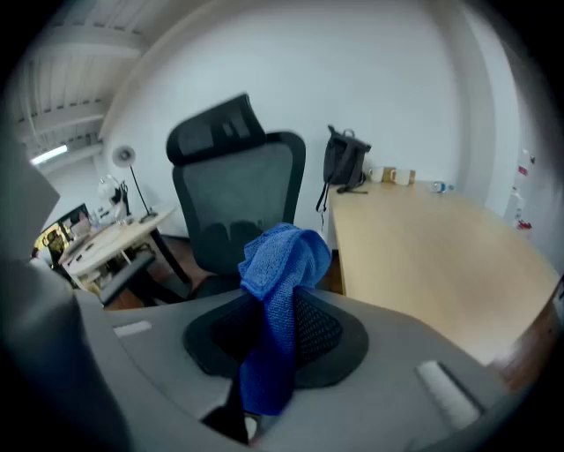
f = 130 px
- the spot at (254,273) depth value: 0.10 m.
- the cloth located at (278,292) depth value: 0.10 m.
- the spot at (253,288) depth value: 0.09 m.
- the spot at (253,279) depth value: 0.10 m.
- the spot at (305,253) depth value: 0.11 m.
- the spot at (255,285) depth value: 0.09 m.
